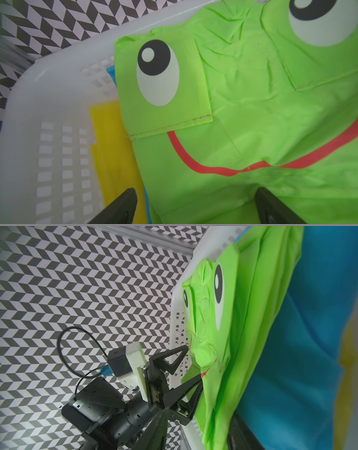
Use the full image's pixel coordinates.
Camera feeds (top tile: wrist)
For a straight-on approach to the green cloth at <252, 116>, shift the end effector 5.5 cm right and 4.1 cm up.
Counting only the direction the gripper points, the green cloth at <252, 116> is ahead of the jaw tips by 3.0 cm.
